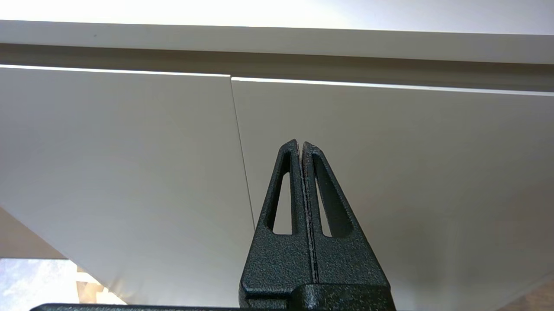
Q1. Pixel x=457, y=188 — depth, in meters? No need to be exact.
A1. About 0.36 m

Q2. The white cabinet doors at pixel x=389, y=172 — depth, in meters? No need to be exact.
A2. About 0.36 m

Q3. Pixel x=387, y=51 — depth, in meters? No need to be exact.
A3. About 0.26 m

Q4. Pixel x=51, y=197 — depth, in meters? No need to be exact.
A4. About 0.52 m

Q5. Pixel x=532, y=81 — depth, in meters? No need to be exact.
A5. About 0.26 m

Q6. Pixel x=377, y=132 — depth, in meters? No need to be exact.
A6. About 0.32 m

